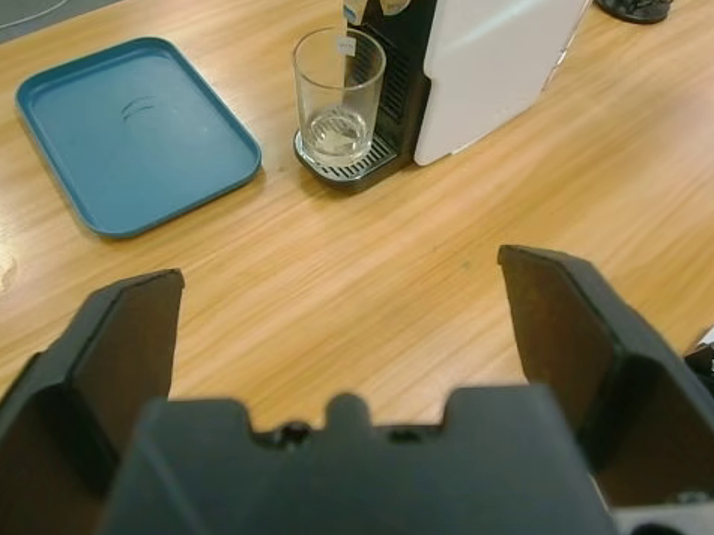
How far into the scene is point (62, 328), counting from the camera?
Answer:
roughly 33.1 cm
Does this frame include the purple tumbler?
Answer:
no
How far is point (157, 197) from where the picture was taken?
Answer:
roughly 40.1 cm
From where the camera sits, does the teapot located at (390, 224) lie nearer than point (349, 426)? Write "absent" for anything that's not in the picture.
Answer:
absent
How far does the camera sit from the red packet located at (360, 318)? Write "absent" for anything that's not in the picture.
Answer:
absent
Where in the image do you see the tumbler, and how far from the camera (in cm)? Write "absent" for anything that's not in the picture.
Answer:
(340, 99), 35.2 cm
